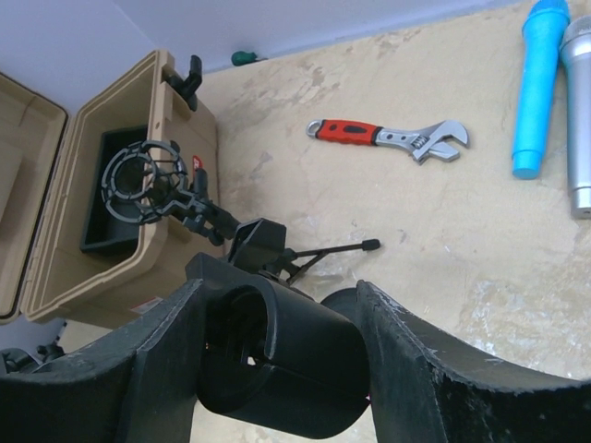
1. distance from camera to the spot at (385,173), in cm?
That's 54.1 cm.
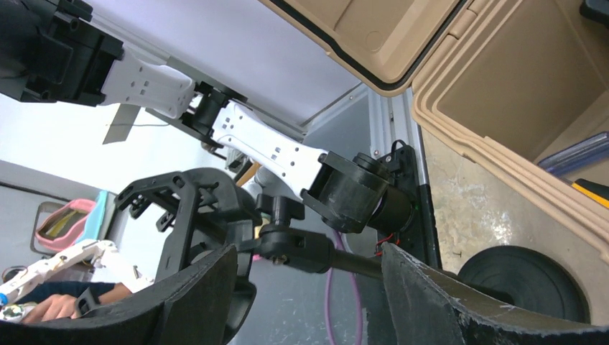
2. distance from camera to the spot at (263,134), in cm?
That's 39.5 cm.
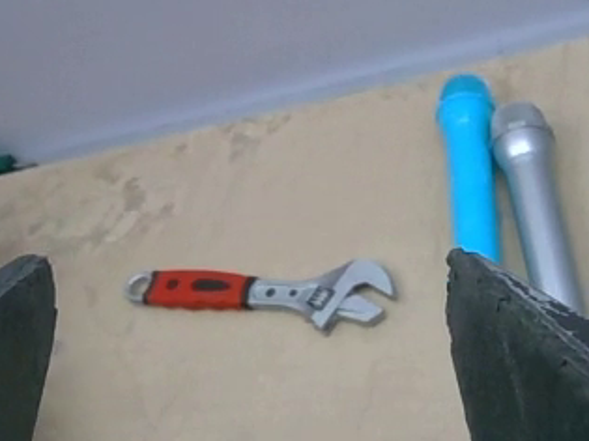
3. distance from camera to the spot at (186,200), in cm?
That's 79.3 cm.
